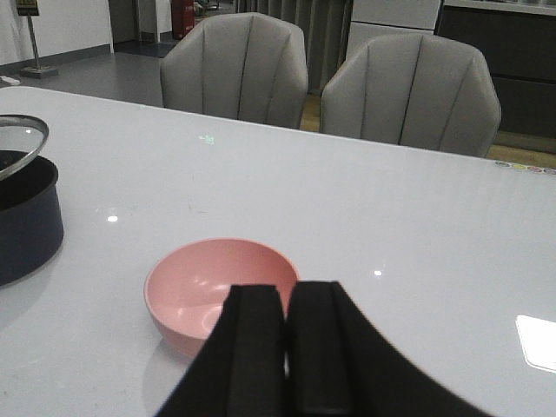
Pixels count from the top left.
Q: Distance between the spot at pixel column 362, row 82 and the spot at pixel column 370, row 372 please
A: 49.3 inches
B: 23.8 inches
A: A
Q: checking depth order, the spot at pixel column 373, row 250 or the spot at pixel column 120, row 341 nearer the camera?
A: the spot at pixel column 120, row 341
B: the spot at pixel column 373, row 250
A: A
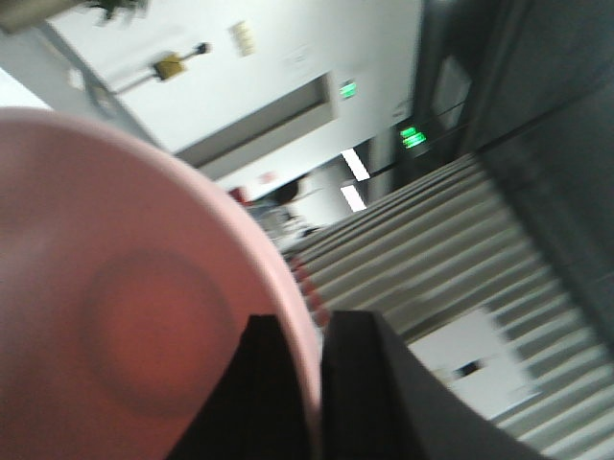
Q: Distance between the spot at pixel column 288, row 404 and the spot at pixel column 214, row 324 please
A: 2.8 inches
B: 5.8 inches
C: 11.7 inches
D: 23.7 inches
A: A
Q: checking depth order, the spot at pixel column 189, row 438 or the spot at pixel column 56, row 444 nearer the camera?
A: the spot at pixel column 56, row 444
B: the spot at pixel column 189, row 438
A: B
